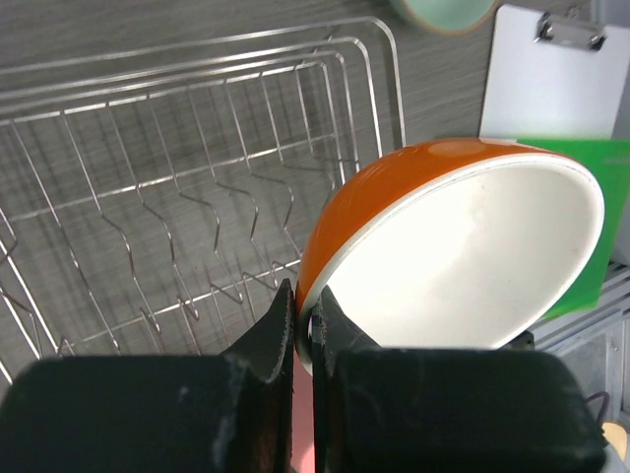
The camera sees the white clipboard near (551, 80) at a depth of 44.5 centimetres.
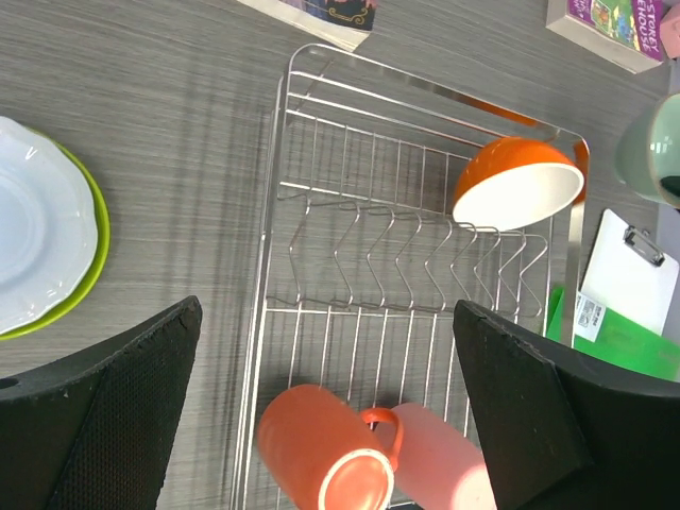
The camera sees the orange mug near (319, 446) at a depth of 28.0 centimetres.
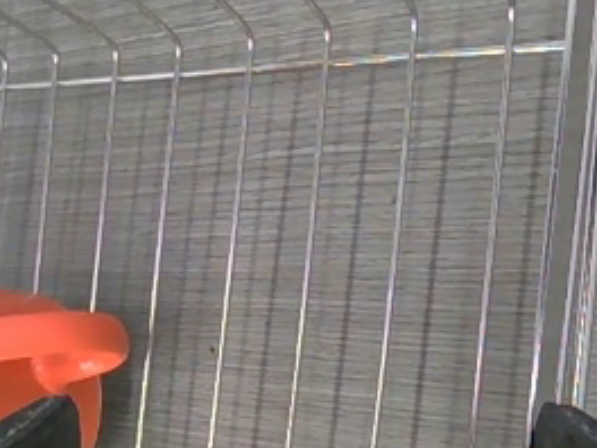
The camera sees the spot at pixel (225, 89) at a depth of 33.9 centimetres.
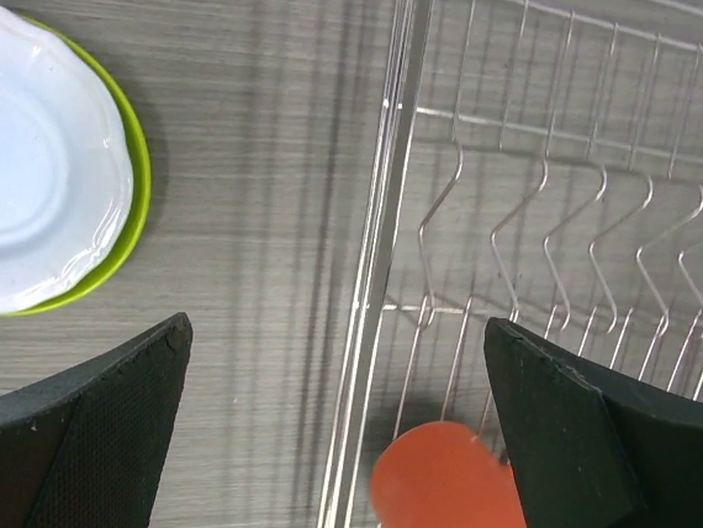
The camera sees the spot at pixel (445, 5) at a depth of 27.9 centimetres.
